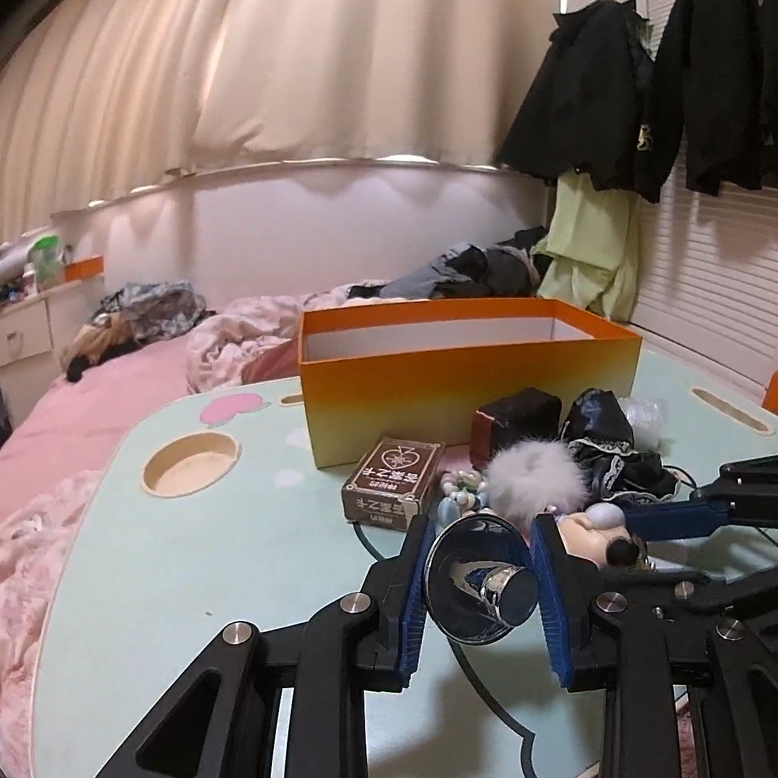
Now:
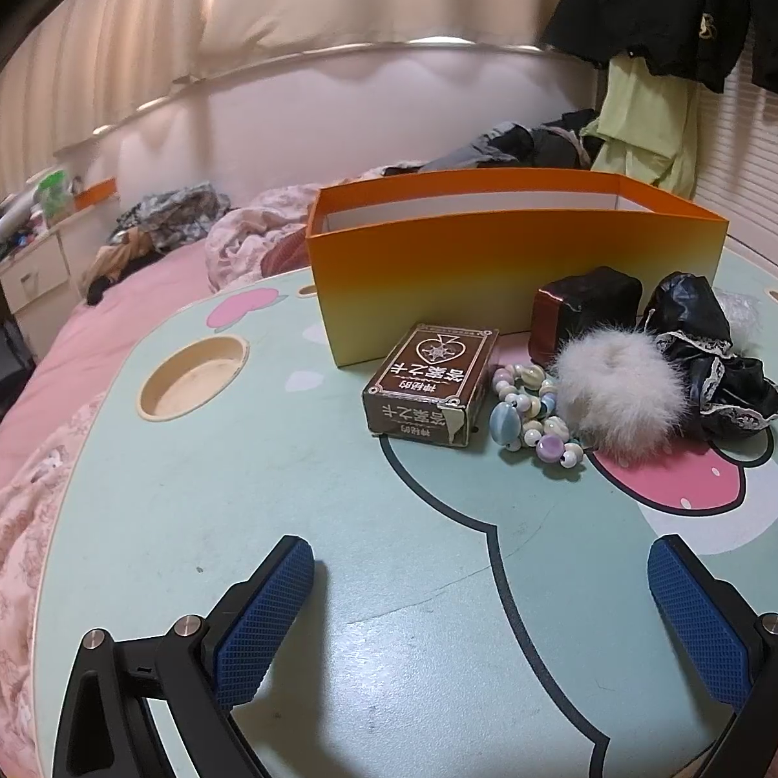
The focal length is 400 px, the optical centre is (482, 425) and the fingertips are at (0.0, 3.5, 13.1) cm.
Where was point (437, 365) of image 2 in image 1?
[398, 470]
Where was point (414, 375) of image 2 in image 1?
[380, 477]
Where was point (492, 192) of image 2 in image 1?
[446, 322]
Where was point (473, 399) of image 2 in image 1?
[425, 495]
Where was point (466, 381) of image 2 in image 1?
[420, 482]
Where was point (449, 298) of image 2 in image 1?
[407, 414]
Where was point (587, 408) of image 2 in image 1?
[510, 501]
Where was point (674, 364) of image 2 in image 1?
[580, 463]
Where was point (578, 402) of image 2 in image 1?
[503, 497]
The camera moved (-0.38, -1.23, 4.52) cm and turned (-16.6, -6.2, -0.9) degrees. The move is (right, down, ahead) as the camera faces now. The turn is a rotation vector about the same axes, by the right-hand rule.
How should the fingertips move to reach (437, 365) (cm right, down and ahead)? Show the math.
In image 1: (398, 470)
Lens distortion: too large to triangulate
Depth ≈ 14.4 cm
Right of the camera = (x - centre x) * depth / focal length = (437 - 482) * 14.4 / 400 = -1.6 cm
Down from the camera = (y - centre y) * depth / focal length = (365 - 425) * 14.4 / 400 = -2.2 cm
Offset = (right, down, depth) - fingertips = (-1.6, -2.2, 14.4) - (0.0, 3.5, 13.1) = (-1.6, -5.7, 1.3) cm
Would closing now pinch that exact spot? no
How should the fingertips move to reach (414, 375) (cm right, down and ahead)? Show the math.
In image 1: (380, 477)
Lens distortion: too large to triangulate
Depth ≈ 13.9 cm
Right of the camera = (x - centre x) * depth / focal length = (414 - 482) * 13.9 / 400 = -2.4 cm
Down from the camera = (y - centre y) * depth / focal length = (375 - 425) * 13.9 / 400 = -1.7 cm
Offset = (right, down, depth) - fingertips = (-2.4, -1.7, 13.9) - (0.0, 3.5, 13.1) = (-2.4, -5.2, 0.8) cm
Would closing now pinch that exact spot? no
